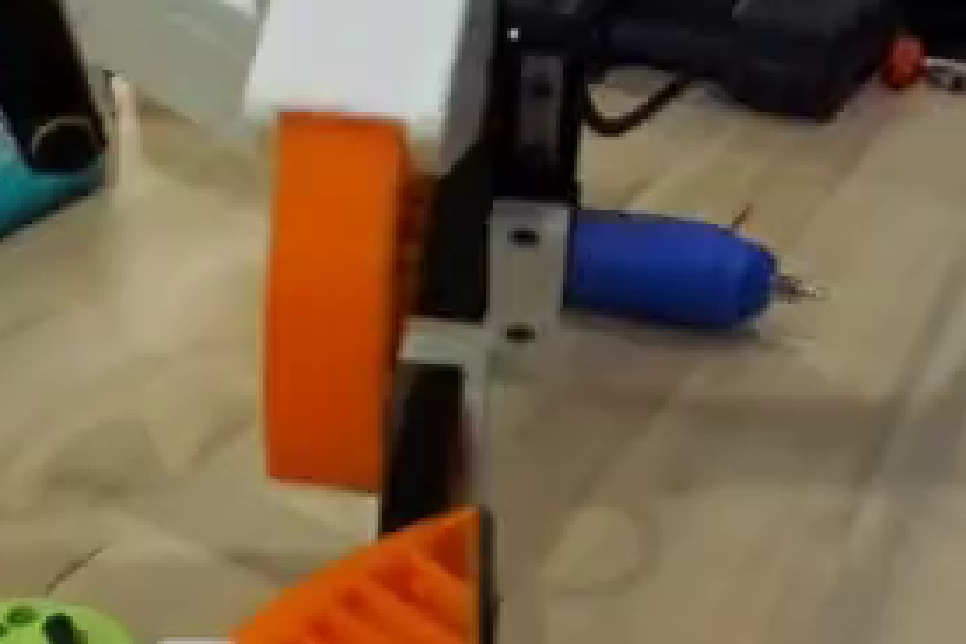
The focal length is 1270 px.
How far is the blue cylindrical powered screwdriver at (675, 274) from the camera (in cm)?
56.0
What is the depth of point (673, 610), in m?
0.430
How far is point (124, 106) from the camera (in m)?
0.786
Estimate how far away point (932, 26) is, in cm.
102.3
